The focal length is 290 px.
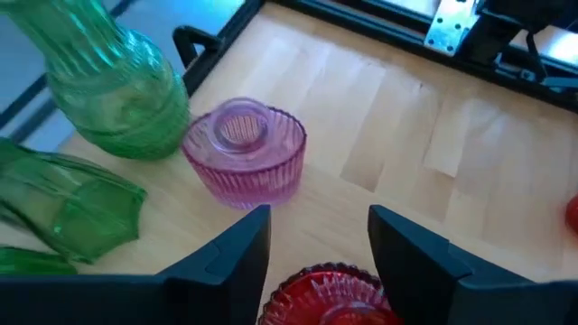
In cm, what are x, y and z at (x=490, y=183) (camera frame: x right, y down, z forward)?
(26.2, 2.4, 38.2)

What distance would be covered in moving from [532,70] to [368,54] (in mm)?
245

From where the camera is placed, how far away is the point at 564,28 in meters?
0.505

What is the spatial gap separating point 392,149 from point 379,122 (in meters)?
0.045

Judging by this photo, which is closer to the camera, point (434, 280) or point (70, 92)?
point (434, 280)

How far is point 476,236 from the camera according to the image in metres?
0.353

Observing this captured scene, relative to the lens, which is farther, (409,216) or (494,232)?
(494,232)

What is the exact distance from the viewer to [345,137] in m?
0.403

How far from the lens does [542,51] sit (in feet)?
1.567

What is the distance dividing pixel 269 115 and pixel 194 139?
43 mm

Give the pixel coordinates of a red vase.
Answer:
[330,296]

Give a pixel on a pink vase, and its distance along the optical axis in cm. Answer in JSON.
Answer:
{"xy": [246, 151], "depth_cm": 14.2}

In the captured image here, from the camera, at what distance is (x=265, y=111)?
0.503 feet

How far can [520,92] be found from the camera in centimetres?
44.2

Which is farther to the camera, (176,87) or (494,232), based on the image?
(494,232)

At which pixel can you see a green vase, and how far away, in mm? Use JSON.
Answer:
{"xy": [114, 86], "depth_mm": 150}

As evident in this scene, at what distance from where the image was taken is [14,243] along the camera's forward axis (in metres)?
0.192

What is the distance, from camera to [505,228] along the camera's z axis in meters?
0.358

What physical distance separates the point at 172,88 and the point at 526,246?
1.388 ft

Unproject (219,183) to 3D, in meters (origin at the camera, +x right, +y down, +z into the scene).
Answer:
(-0.041, 0.010, 0.167)
